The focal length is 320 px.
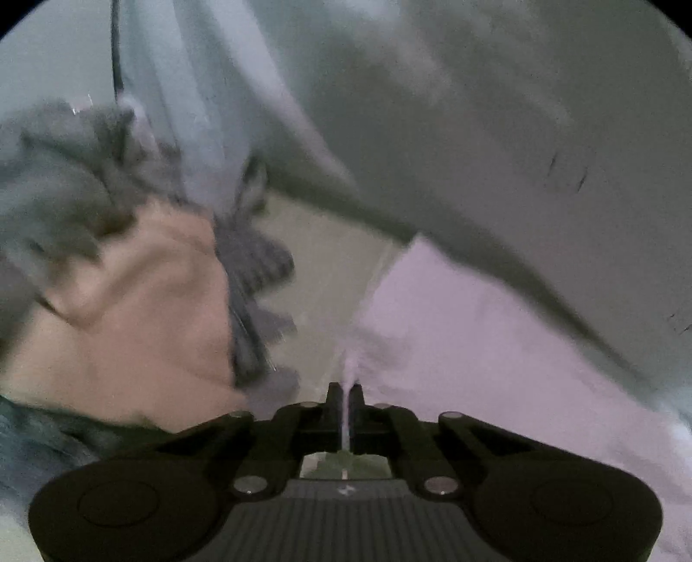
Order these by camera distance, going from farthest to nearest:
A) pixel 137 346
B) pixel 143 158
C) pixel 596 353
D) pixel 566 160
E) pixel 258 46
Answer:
pixel 143 158 → pixel 596 353 → pixel 258 46 → pixel 566 160 → pixel 137 346

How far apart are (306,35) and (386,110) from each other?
98 millimetres

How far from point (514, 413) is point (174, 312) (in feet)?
0.870

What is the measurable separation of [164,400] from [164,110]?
0.376 meters

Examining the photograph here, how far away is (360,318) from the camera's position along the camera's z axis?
268 millimetres

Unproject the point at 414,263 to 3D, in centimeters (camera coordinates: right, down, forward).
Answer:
(6.9, -4.5, 30.2)

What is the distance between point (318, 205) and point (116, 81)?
0.377 m

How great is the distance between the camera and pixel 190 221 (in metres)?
0.235

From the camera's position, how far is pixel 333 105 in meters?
0.243

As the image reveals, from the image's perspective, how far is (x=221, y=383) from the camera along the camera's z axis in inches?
6.75

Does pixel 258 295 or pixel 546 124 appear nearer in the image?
pixel 546 124

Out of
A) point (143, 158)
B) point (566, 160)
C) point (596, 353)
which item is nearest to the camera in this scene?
point (566, 160)

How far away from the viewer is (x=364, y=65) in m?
0.201

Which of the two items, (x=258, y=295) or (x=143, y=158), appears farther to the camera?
(x=143, y=158)

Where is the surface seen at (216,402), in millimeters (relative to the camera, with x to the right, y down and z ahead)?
(-68, 49, 160)

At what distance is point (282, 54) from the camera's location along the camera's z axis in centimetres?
21.9

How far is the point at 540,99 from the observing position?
0.502ft

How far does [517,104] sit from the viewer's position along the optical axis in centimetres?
16.6

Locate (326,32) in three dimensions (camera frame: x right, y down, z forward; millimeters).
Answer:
(-13, -221, 187)

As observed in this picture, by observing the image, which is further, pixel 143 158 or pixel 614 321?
pixel 143 158

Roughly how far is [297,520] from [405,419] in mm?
52

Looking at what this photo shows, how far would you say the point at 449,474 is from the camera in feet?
0.201

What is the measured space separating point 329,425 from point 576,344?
311 mm
